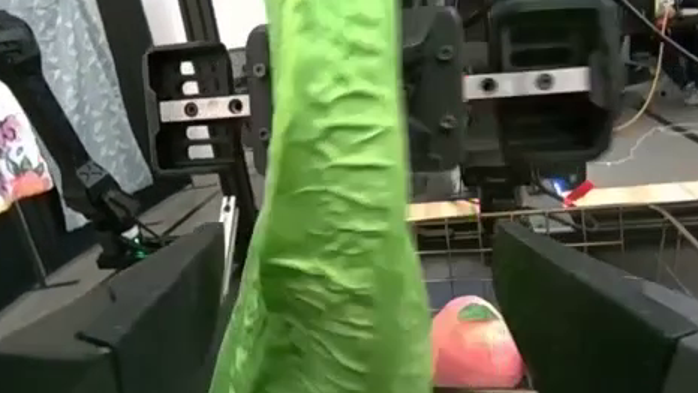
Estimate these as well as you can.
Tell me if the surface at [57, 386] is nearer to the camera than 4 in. yes
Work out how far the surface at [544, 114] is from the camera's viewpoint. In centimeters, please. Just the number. 19.2
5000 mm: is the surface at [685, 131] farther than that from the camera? no
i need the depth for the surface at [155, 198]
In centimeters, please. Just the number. 373.0
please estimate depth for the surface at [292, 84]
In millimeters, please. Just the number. 99
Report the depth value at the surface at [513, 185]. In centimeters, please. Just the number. 63.1
